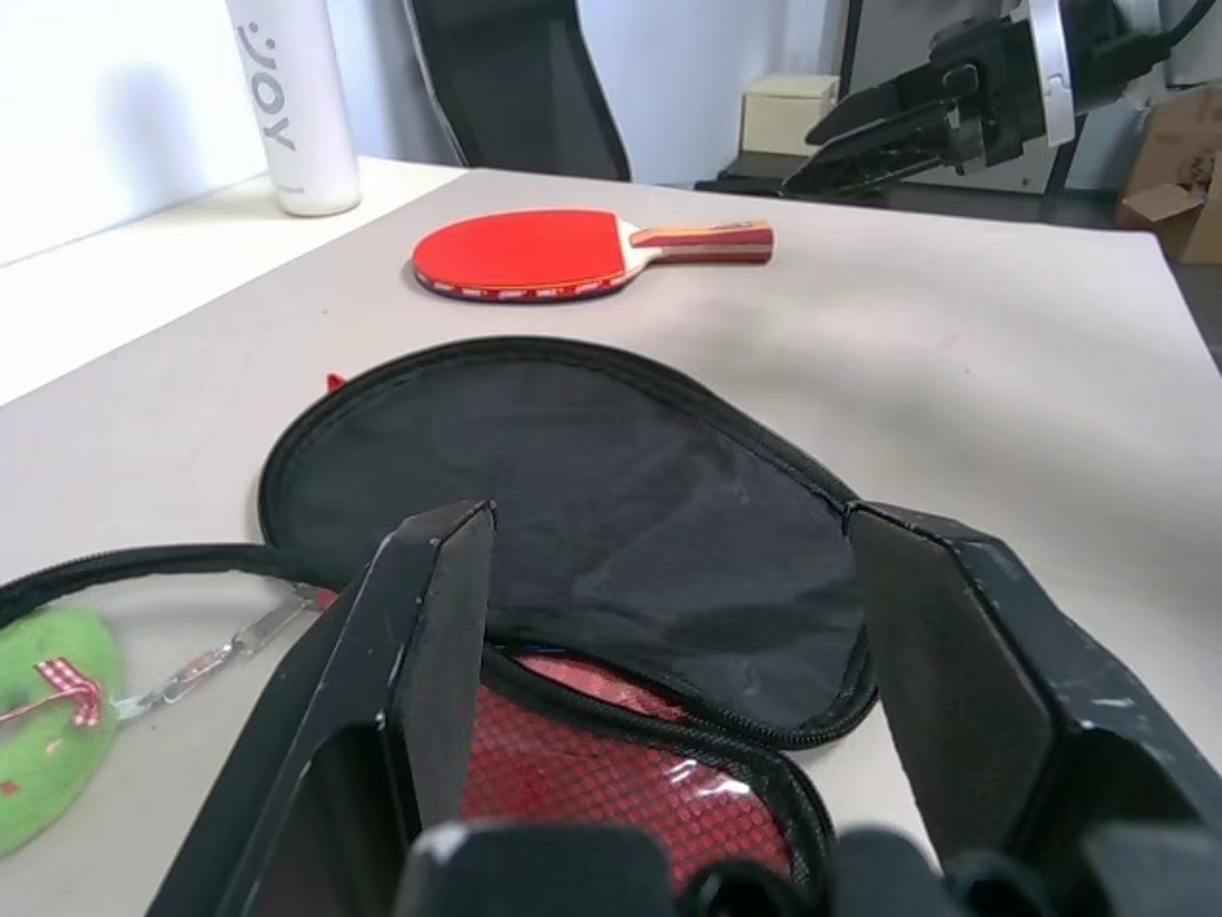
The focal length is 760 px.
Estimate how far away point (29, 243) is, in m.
0.58
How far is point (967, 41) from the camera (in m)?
0.30
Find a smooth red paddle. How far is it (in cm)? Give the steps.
Position in the image: (531, 256)
Edge pixels: (413, 255), (770, 255)
Size in pixels = 770 − 413 = 357 px
True size ≈ 24.9 cm
Distance from the camera = focal length × true size / size in pixels = 760 × 24.9 / 357 = 53.0 cm
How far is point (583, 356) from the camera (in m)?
0.37
